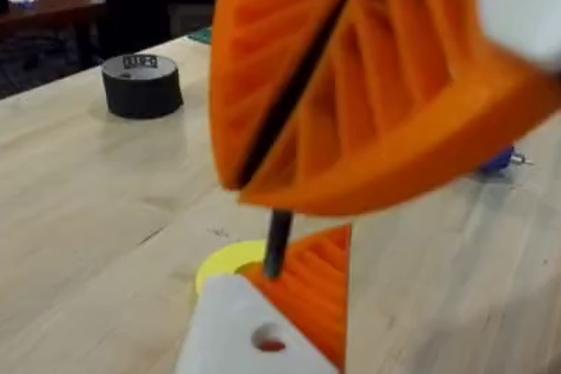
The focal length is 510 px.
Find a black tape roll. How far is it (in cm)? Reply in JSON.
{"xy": [143, 84], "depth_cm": 56.3}
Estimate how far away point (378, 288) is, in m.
0.400
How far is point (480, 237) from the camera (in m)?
0.466
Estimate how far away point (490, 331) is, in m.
0.375
